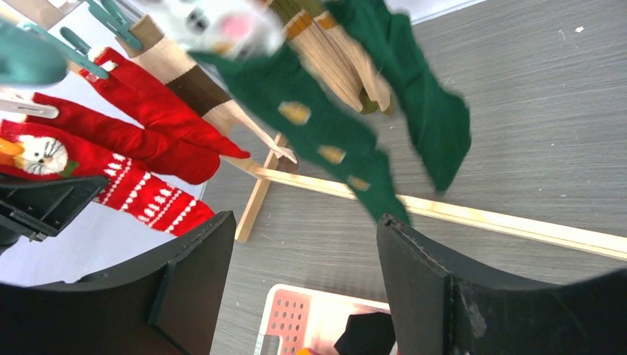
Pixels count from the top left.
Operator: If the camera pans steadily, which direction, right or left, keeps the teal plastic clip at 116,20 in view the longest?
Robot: left
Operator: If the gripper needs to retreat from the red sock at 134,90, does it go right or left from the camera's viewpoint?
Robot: right
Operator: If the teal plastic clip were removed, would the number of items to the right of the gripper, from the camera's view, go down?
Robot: no
